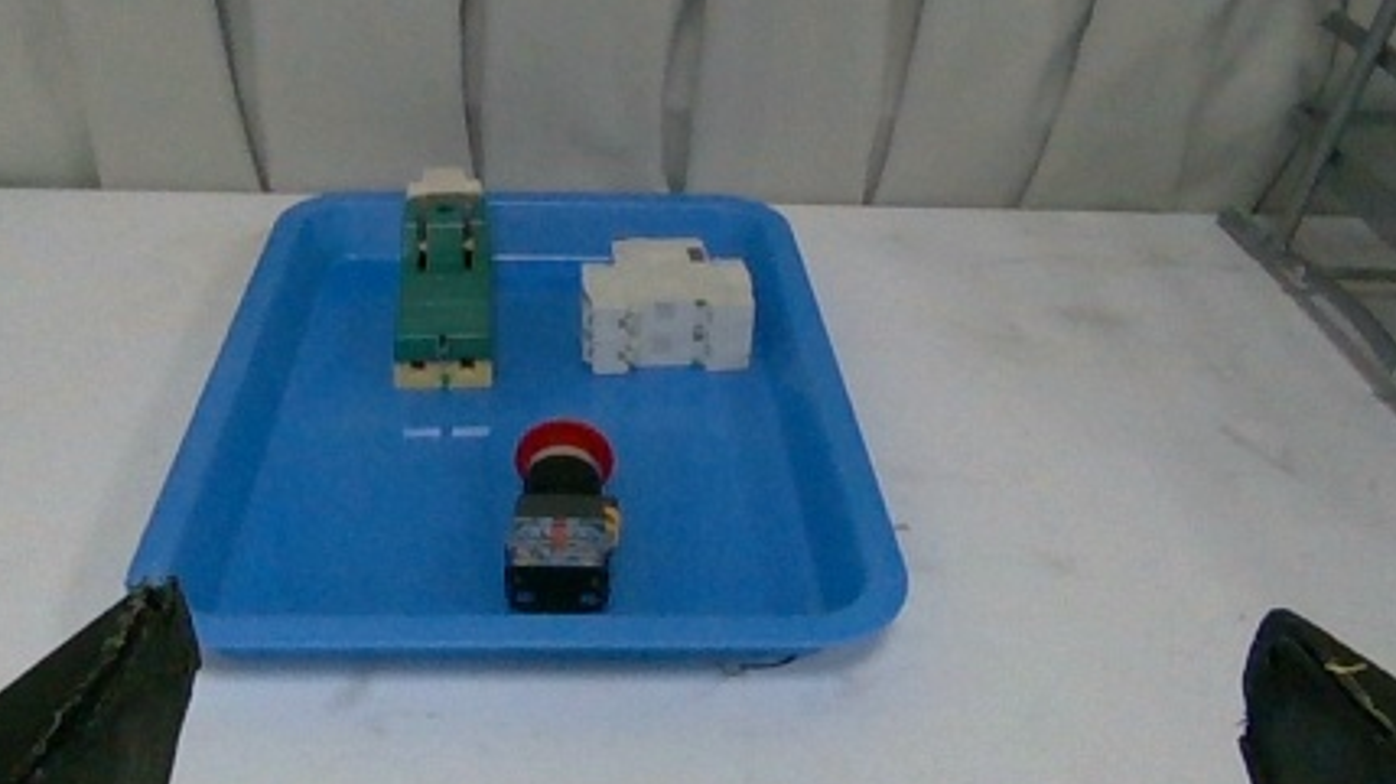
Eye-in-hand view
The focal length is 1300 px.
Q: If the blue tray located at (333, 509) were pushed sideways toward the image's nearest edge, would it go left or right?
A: left
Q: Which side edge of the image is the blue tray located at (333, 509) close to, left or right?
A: left
